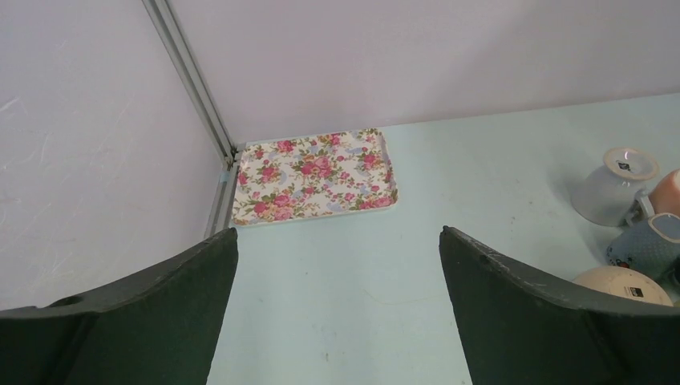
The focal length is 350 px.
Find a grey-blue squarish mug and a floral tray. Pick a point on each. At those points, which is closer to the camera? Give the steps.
Grey-blue squarish mug: pixel (643, 250), depth ≈ 43.7 cm
Floral tray: pixel (321, 176), depth ≈ 66.5 cm
Comparison: 43.7 < 66.5
Answer: grey-blue squarish mug
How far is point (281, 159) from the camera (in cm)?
71.0
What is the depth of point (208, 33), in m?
0.595
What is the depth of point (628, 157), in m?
0.498
